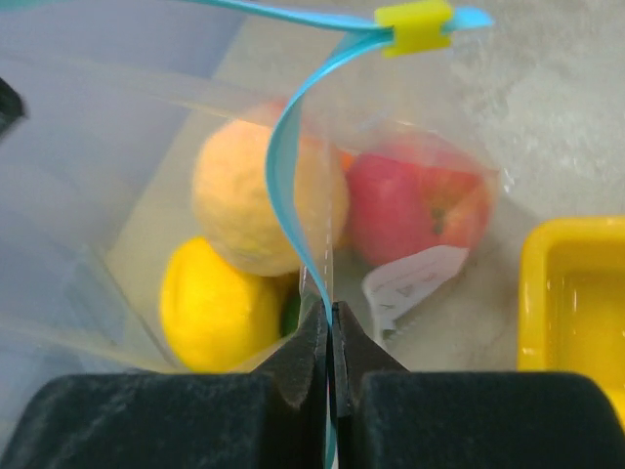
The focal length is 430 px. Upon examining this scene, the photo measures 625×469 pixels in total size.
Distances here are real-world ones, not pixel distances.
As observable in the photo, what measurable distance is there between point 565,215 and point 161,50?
1.414 feet

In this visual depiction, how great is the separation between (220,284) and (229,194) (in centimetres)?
5.4

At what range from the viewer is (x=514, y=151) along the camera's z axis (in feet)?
0.89

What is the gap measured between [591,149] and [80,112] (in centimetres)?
46.5

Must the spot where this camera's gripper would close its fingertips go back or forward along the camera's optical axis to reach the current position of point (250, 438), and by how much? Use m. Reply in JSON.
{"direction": "back", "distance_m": 0.116}

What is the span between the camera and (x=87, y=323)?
0.47 m

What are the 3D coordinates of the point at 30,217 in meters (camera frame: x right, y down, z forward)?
(-0.302, -0.018, 0.470)

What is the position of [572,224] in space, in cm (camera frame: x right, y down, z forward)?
(12.2, -0.5, 19.1)

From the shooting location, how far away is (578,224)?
0.19 meters

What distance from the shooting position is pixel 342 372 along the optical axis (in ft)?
0.27

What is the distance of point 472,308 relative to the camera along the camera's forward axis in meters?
0.27

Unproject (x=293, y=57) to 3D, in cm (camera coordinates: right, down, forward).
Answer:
(-1.8, -16.9, 40.8)

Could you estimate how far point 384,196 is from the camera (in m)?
0.21

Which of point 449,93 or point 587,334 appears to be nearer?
point 587,334

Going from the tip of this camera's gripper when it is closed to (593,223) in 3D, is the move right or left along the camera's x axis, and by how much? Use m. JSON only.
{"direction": "right", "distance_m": 0.122}

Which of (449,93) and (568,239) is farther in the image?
(449,93)

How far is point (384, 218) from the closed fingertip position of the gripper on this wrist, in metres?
0.08

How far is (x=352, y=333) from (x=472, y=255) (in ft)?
0.63

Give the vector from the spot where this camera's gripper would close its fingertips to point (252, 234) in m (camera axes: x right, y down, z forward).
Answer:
(-0.034, -0.028, 0.049)

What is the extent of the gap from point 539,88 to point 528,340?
0.17m

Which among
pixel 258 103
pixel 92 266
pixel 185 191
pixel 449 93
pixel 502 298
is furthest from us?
pixel 92 266

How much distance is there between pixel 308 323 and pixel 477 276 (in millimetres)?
185

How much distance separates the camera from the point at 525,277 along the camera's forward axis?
19.6cm

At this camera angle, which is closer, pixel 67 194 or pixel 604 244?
pixel 604 244

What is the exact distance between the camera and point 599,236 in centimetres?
18.4

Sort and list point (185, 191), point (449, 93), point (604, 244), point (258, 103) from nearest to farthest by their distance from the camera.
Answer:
point (604, 244) → point (449, 93) → point (258, 103) → point (185, 191)

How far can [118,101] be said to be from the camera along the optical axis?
46.5 cm
